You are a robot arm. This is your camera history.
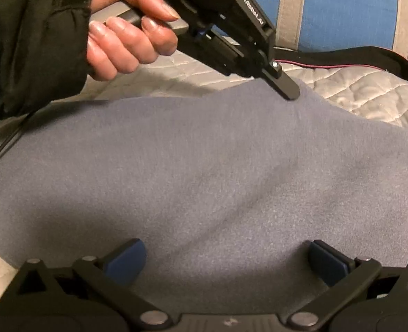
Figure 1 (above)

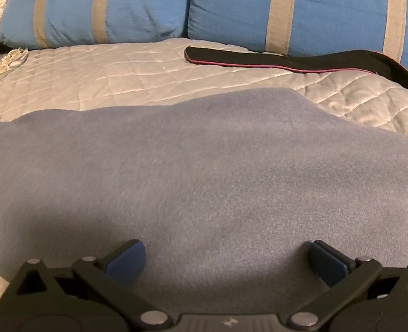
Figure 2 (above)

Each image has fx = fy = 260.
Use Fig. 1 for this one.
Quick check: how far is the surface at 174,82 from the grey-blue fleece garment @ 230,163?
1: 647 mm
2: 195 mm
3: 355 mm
2
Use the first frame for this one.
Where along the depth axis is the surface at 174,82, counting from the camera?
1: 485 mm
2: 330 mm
2
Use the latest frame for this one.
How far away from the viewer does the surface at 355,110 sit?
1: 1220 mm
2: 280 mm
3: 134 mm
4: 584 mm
2
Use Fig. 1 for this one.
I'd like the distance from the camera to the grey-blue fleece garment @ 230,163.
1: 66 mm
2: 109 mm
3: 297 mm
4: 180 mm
4
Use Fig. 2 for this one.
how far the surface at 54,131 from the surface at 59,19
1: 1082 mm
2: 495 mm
2
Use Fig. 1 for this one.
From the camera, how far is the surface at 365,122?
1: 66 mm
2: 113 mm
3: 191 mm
3
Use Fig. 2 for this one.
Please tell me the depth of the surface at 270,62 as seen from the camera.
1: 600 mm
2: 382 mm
2
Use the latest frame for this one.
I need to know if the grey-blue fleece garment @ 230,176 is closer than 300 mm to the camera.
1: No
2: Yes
2
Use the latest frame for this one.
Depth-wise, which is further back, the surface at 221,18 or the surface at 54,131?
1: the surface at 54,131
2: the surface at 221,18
2
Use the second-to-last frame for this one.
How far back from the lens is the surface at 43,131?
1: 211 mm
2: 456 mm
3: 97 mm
1
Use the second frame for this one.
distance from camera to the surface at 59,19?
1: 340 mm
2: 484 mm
2
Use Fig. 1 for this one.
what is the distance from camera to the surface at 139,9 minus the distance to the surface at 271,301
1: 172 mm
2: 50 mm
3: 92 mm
2
